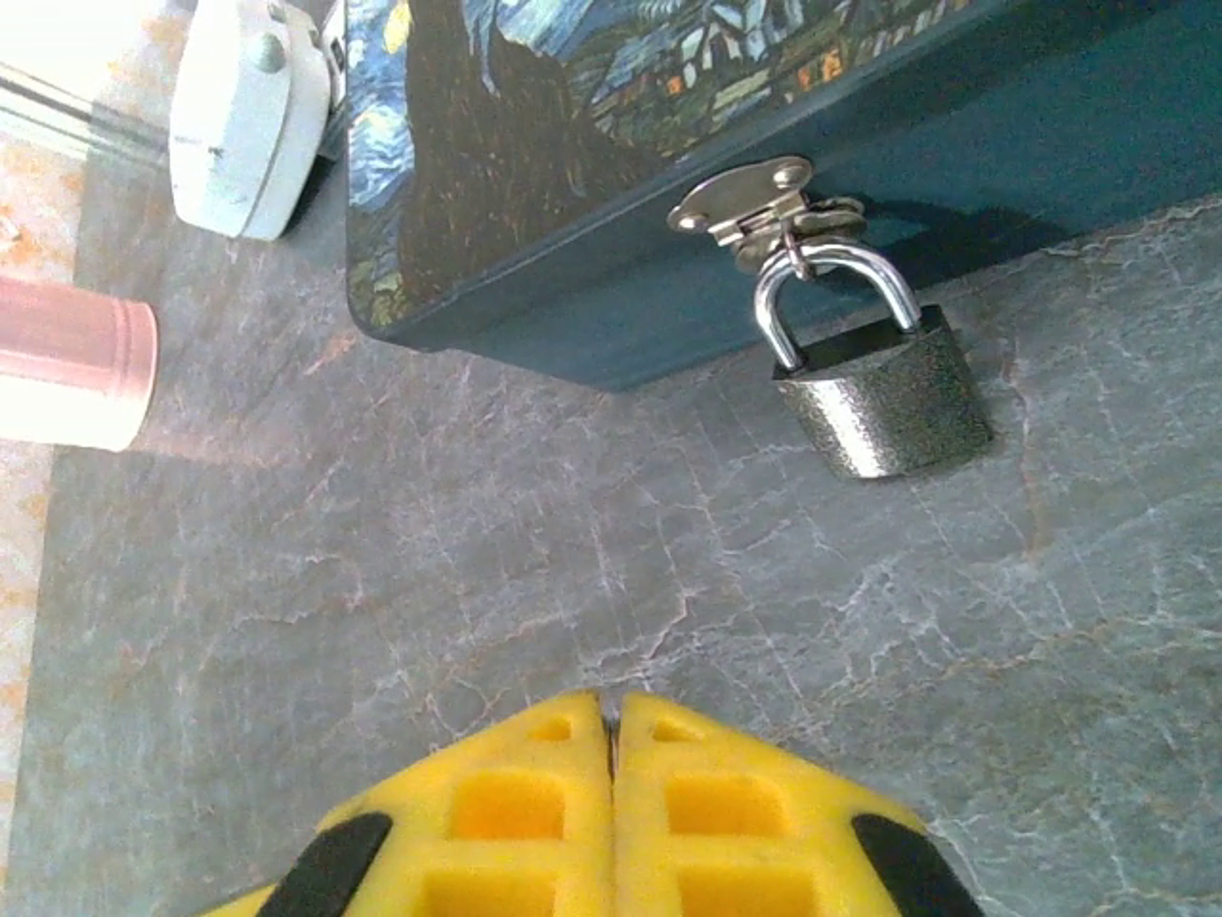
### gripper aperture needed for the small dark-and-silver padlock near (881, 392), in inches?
1.2 inches

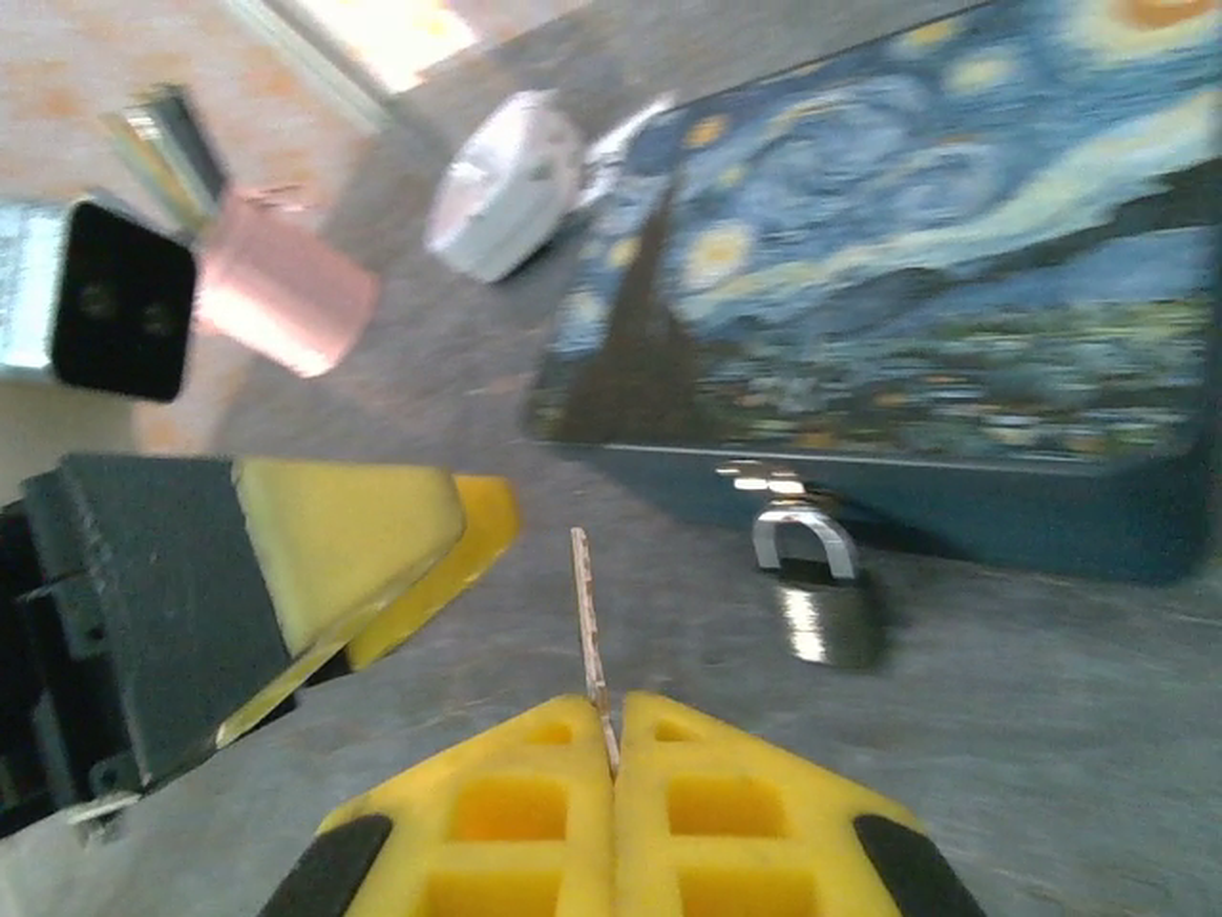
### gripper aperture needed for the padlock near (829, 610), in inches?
1.0 inches

